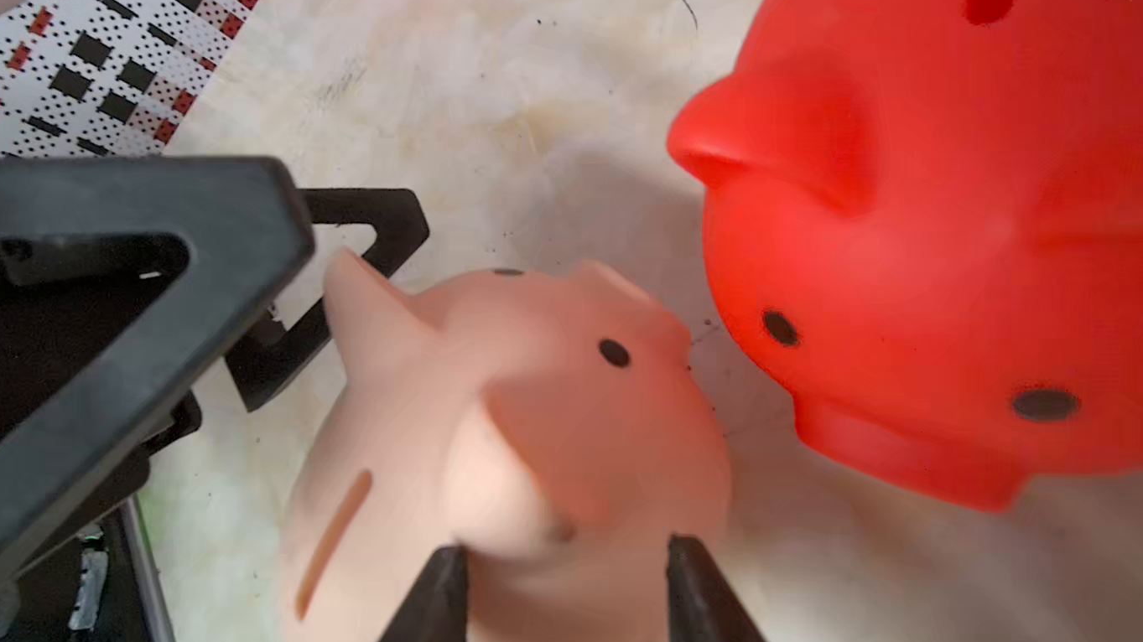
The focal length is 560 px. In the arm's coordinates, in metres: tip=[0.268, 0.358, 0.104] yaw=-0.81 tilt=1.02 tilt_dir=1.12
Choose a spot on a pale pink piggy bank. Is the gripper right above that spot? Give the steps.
Pale pink piggy bank: pixel (501, 478)
Spot straight below the gripper: (563, 590)
Offset right in the picture ~ -0.002 m
Offset up in the picture ~ 0.015 m
Picture right, in the arm's axes = (cos(yaw), sin(yaw)) = (cos(-0.81), sin(-0.81)) = (0.689, -0.724)
Picture up, in the arm's axes = (-sin(yaw), cos(yaw)) = (0.724, 0.689)
Move = offset right * picture right + offset up * picture up = -0.002 * (0.689, -0.724) + 0.015 * (0.724, 0.689) = (0.009, 0.012) m
New position = tip + move = (0.268, 0.358) + (0.009, 0.012) = (0.277, 0.370) m
Length of the move = sqrt(0.009**2 + 0.012**2) = 0.015 m
Lined up (within 0.02 m)? 0.015 < 0.02, so yes
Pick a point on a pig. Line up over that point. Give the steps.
Pig: pixel (1021, 147)
Spot straight below the gripper: (563, 590)
Offset right in the picture ~ 0.077 m
Offset up in the picture ~ 0.051 m
Picture right, in the arm's axes = (cos(yaw), sin(yaw)) = (cos(-0.81), sin(-0.81)) = (0.689, -0.724)
Picture up, in the arm's axes = (-sin(yaw), cos(yaw)) = (0.724, 0.689)
Move = offset right * picture right + offset up * picture up = 0.077 * (0.689, -0.724) + 0.051 * (0.724, 0.689) = (0.090, -0.021) m
New position = tip + move = (0.268, 0.358) + (0.090, -0.021) = (0.358, 0.337) m
Length of the move = sqrt(0.090**2 + (-0.021)**2) = 0.092 m
Lined up to begin with (within 0.02 m)? 0.092 >= 0.02, so no
